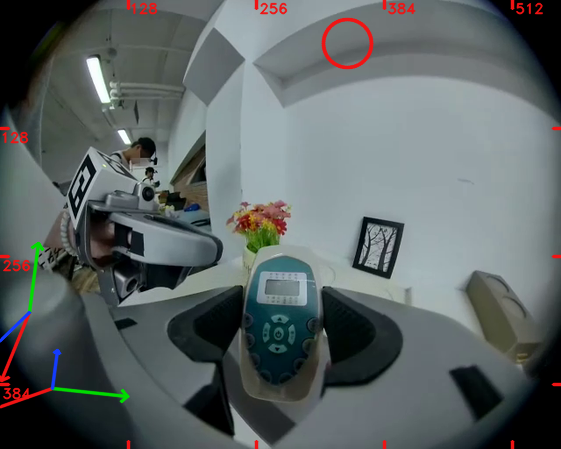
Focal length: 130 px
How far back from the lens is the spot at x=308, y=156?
roughly 438 mm
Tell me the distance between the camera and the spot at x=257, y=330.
roughly 70 mm
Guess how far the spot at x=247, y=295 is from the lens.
roughly 86 mm
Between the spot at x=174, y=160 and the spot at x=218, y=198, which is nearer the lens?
the spot at x=218, y=198
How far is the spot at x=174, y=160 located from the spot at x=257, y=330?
roughly 3063 mm
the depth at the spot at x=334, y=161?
roughly 382 mm
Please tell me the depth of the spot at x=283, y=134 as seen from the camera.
roughly 479 mm
